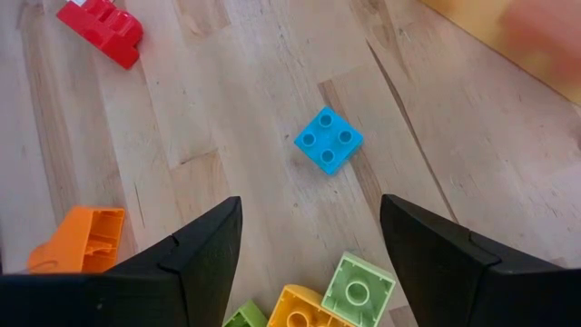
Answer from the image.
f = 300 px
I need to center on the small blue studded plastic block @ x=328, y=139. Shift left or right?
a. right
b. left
a
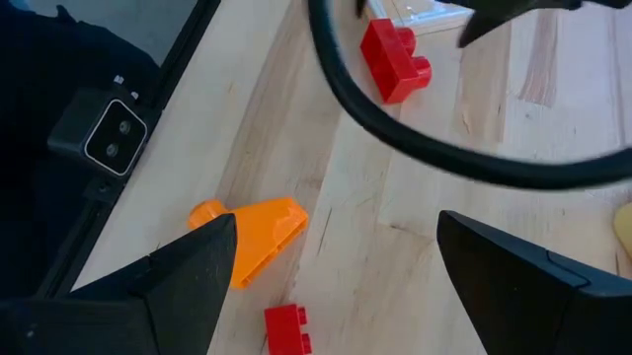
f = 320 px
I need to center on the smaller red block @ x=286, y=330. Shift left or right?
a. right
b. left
b
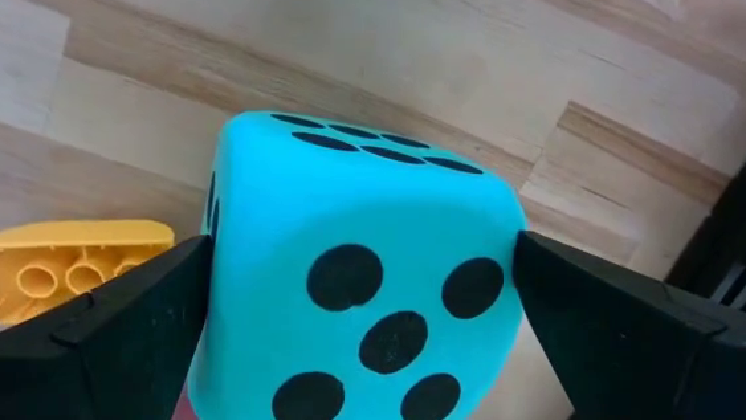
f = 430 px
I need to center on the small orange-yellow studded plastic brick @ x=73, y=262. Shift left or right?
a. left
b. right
a
